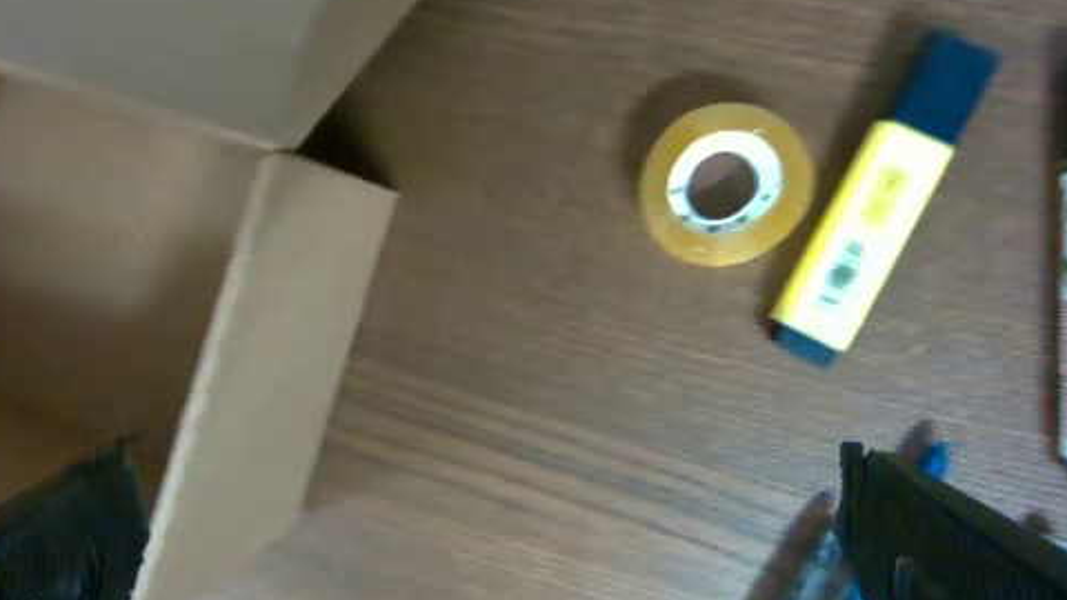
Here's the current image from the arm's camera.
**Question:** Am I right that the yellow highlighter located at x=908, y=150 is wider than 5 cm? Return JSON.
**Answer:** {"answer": false}

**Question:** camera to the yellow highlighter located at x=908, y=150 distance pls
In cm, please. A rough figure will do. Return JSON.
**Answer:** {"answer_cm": 24}

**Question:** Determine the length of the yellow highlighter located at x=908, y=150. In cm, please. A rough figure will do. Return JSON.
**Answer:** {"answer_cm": 12}

